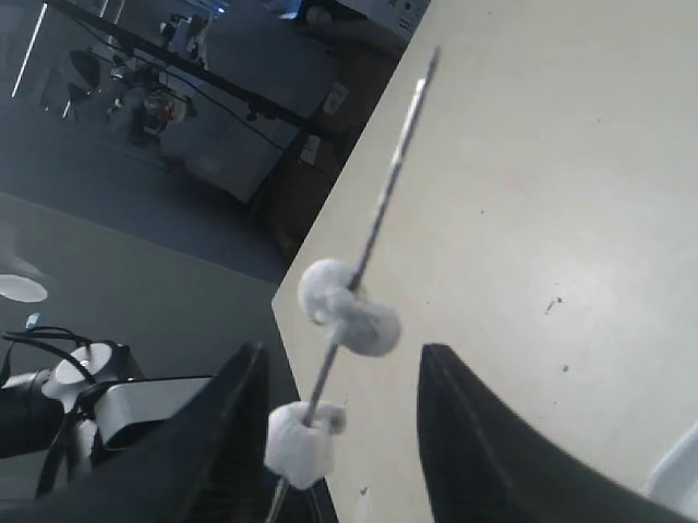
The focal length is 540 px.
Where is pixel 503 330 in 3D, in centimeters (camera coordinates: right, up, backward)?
(12.6, -7.4, -43.5)

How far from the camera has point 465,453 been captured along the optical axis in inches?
3.27

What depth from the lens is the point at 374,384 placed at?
572mm

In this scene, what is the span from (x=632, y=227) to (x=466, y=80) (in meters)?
0.343

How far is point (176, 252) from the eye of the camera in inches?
62.56

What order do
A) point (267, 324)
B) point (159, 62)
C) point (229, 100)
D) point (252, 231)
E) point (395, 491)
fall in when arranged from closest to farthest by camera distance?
point (395, 491) → point (159, 62) → point (267, 324) → point (229, 100) → point (252, 231)

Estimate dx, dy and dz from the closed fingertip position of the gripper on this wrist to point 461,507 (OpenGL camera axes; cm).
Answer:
(1.8, -1.0, 3.5)

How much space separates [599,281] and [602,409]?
0.087 m

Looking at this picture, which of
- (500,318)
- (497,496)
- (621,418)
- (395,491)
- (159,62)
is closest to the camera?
(497,496)

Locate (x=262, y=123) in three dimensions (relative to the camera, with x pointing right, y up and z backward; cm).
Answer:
(-29.6, 40.1, -186.0)

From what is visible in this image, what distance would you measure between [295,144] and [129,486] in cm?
188.4

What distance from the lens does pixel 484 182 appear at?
1.763 ft

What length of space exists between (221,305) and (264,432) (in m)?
1.614

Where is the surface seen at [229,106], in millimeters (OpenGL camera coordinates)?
(-410, 463, -1869)

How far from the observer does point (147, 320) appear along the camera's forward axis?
5.333ft

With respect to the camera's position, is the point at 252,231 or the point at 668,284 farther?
the point at 252,231

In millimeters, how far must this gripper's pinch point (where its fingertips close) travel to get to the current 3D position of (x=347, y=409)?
505

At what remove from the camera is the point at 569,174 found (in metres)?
0.438

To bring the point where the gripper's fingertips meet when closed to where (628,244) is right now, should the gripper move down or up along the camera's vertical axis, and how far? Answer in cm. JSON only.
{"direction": "up", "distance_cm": 2.8}

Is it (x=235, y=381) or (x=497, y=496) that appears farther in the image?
(x=235, y=381)

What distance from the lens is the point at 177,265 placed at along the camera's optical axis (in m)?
1.597

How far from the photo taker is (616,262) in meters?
0.368

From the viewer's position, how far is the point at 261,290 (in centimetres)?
169.0

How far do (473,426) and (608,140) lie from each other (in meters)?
0.394

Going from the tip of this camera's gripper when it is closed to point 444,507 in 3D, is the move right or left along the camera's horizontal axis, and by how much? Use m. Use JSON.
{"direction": "right", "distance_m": 0.018}

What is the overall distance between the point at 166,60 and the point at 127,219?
50.8 centimetres

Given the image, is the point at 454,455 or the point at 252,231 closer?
the point at 454,455
